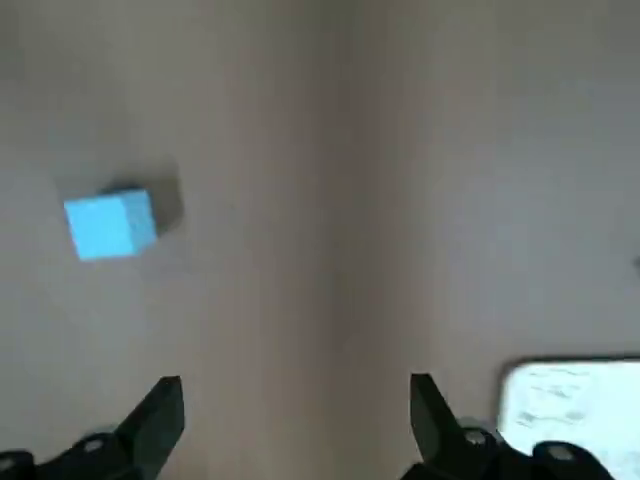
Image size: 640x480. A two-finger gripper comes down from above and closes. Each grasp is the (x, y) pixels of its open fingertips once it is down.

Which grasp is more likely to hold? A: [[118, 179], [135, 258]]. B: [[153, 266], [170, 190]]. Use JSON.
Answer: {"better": "A", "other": "slips"}

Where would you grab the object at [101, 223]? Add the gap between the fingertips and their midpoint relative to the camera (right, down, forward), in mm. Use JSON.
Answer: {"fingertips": [[78, 195], [152, 248]], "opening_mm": 89, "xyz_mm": [-210, -20, 394]}

